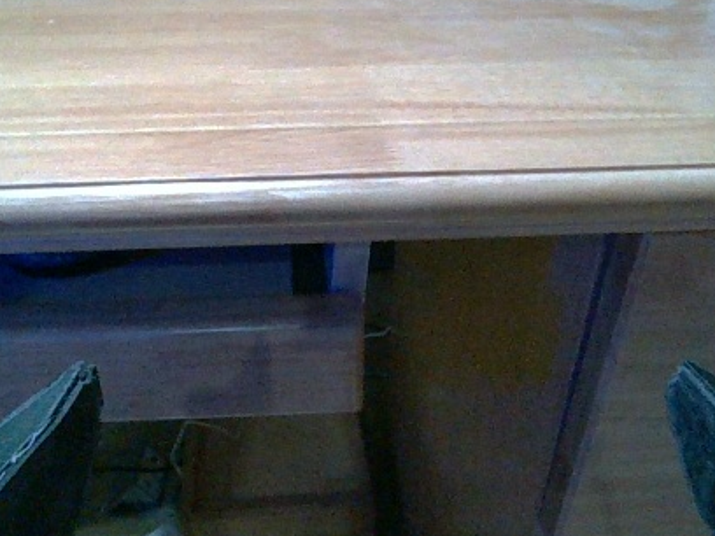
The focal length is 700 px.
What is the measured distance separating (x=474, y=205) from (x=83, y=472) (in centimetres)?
17.0

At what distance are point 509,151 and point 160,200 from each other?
0.126 m

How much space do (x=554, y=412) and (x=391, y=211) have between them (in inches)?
7.05

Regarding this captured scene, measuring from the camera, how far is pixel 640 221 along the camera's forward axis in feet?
0.819

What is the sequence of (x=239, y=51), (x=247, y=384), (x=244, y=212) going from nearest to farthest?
(x=244, y=212), (x=247, y=384), (x=239, y=51)

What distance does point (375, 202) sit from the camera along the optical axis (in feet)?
0.764

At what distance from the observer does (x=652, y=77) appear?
12.87 inches

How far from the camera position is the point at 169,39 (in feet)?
1.236

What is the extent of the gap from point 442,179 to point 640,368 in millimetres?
144

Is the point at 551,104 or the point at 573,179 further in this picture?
the point at 551,104

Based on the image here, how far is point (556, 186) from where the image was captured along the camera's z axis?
0.240m

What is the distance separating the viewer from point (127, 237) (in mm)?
231

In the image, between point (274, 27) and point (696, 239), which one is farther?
point (274, 27)

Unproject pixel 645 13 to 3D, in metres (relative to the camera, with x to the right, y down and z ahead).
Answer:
(0.180, -0.159, 0.435)

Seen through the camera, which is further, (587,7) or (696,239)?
(587,7)

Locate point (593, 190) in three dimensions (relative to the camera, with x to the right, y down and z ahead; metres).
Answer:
(0.080, -0.027, 0.242)

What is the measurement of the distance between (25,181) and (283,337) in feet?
0.357

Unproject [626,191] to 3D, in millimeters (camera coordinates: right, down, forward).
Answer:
(92, -26, 243)

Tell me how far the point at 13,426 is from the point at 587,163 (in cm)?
21.5

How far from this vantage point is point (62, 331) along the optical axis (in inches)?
10.34

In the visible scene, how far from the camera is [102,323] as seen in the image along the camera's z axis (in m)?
0.266

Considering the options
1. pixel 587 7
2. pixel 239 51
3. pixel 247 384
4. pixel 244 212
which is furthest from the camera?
pixel 587 7

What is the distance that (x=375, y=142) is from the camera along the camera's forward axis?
26.0 centimetres
